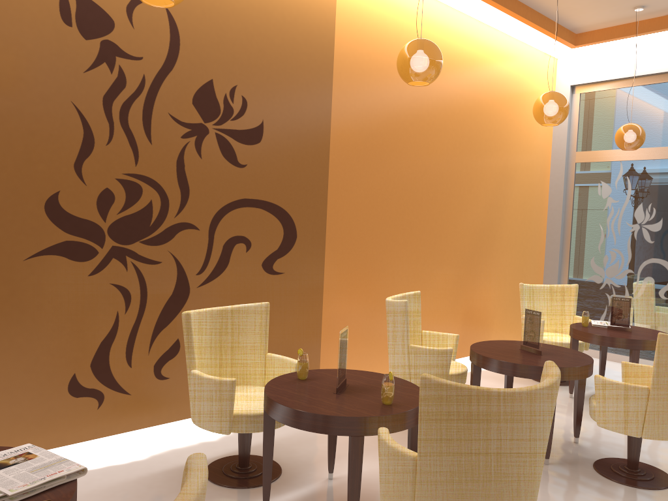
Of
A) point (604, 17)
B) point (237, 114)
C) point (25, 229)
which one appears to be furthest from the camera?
point (604, 17)

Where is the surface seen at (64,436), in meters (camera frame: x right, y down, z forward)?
(-1.69, 1.17, 3.63)

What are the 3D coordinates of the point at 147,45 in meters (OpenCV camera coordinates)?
(-1.23, -1.36, 3.83)

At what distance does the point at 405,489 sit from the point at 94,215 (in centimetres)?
254

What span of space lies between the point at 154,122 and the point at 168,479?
2.29 metres

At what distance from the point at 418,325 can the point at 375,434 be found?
7.67 ft

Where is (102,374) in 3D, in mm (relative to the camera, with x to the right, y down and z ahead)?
(-1509, 811, 3775)

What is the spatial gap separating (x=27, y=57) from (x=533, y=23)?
5147mm

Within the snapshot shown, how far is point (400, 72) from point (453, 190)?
108 inches

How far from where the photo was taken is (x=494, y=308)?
702 centimetres

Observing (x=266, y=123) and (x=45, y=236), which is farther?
(x=266, y=123)

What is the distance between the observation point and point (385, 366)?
5700 mm

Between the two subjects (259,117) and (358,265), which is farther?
(358,265)

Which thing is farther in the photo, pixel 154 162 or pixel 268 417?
pixel 154 162

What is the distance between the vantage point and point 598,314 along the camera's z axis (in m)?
7.37

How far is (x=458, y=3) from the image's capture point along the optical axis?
5.93 m

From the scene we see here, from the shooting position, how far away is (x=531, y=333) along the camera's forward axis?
4327mm

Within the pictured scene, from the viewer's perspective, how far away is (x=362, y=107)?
5239 mm

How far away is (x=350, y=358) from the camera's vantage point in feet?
17.6

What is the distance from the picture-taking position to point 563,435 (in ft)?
14.8

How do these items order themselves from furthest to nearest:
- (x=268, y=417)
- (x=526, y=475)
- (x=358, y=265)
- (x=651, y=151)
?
(x=651, y=151), (x=358, y=265), (x=268, y=417), (x=526, y=475)

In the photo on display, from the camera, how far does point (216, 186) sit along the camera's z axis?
14.0 feet

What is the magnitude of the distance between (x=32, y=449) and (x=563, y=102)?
452 centimetres
